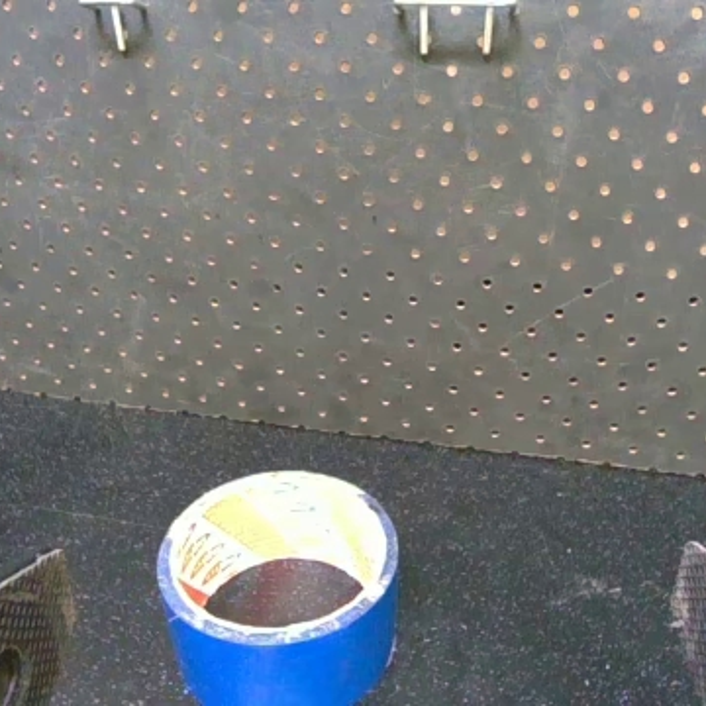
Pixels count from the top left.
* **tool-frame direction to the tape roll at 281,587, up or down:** Down.
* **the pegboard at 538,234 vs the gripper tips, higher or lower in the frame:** Higher.
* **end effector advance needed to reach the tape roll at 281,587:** 14 cm.
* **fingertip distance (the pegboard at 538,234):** 26 cm.
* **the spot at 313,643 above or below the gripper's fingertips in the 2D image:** Below.
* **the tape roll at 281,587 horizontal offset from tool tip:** Left 5 cm.
